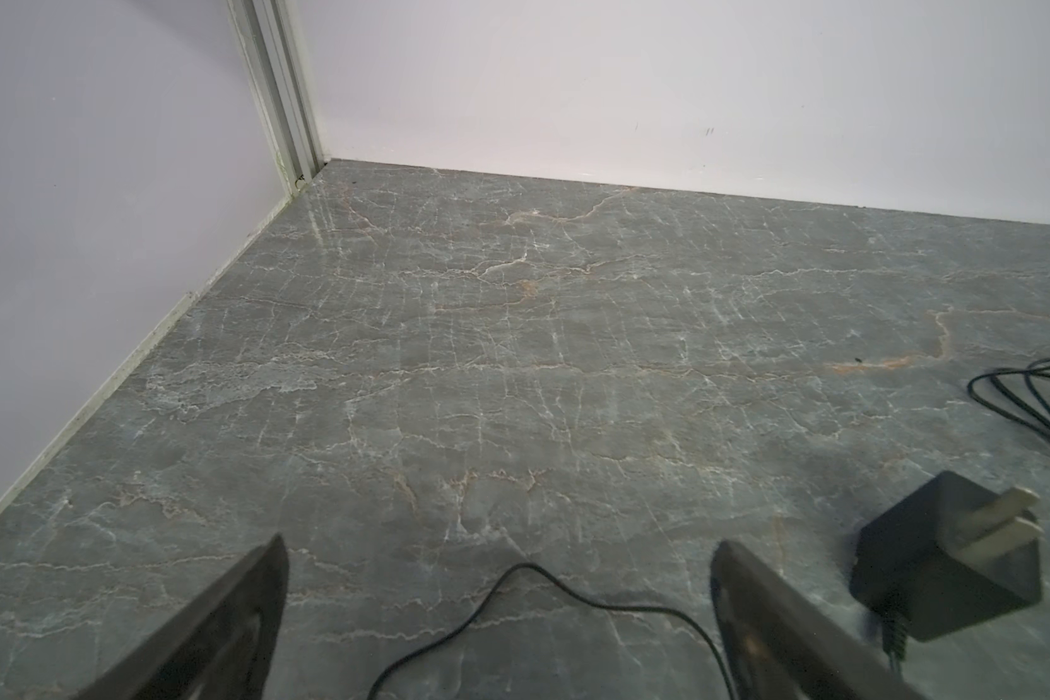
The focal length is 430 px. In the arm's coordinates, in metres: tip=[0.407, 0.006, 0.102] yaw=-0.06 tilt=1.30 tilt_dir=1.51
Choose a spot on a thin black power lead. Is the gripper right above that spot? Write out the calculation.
Thin black power lead: pixel (595, 604)
Spot straight below the gripper: (482, 676)
Offset right in the picture ≈ 0.045 m
Offset up in the picture ≈ 0.021 m
Picture right, in the arm's axes = (cos(yaw), sin(yaw)) = (cos(-0.06), sin(-0.06)) = (0.998, -0.060)
Picture up, in the arm's axes = (-sin(yaw), cos(yaw)) = (0.060, 0.998)
Move = offset right × picture right + offset up × picture up = 0.045 × (0.998, -0.060) + 0.021 × (0.060, 0.998) = (0.046, 0.018) m
Target = tip + move = (0.407, 0.006) + (0.046, 0.018) = (0.453, 0.024) m
Distance to move = √(0.046² + 0.018²) = 0.049 m
Lined up (within 0.02 m)? 0.049 ≥ 0.02, so no
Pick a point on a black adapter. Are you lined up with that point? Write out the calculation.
Black adapter: pixel (948, 551)
Spot straight below the gripper: (482, 676)
Offset right in the picture ≈ 0.150 m
Offset up in the picture ≈ 0.020 m
Picture right, in the arm's axes = (cos(yaw), sin(yaw)) = (cos(-0.06), sin(-0.06)) = (0.998, -0.060)
Picture up, in the arm's axes = (-sin(yaw), cos(yaw)) = (0.060, 0.998)
Move = offset right × picture right + offset up × picture up = 0.150 × (0.998, -0.060) + 0.020 × (0.060, 0.998) = (0.151, 0.011) m
Target = tip + move = (0.407, 0.006) + (0.151, 0.011) = (0.558, 0.017) m
Distance to move = √(0.151² + 0.011²) = 0.151 m
Lined up (within 0.02 m)? 0.151 ≥ 0.02, so no
